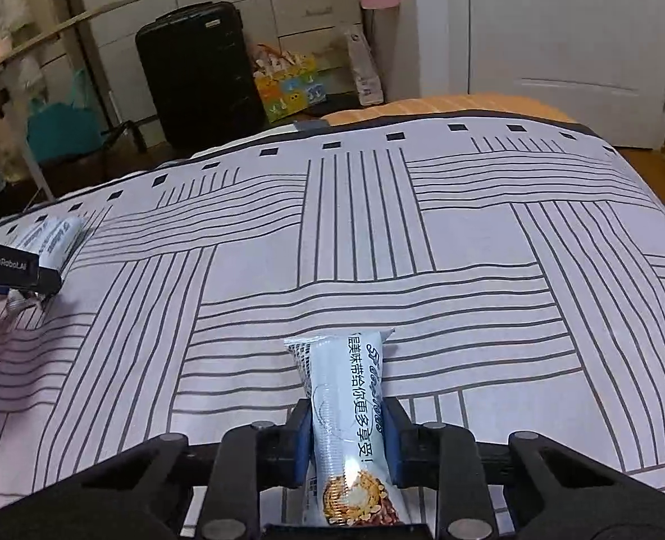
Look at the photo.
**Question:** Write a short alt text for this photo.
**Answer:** A robot gripper holds a small snack packet over a cloth patterned with lines.

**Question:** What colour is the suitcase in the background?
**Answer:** Black

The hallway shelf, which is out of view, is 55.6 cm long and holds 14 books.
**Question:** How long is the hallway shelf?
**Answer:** 55.6 cm

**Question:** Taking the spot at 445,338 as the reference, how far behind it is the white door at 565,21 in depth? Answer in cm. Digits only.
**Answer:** 75.0

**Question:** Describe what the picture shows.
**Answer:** A gripper has a small printed packet between its jaws above a line-patterned cloth, with another gripper and packet at the left edge and a suitcase and a door in the background.

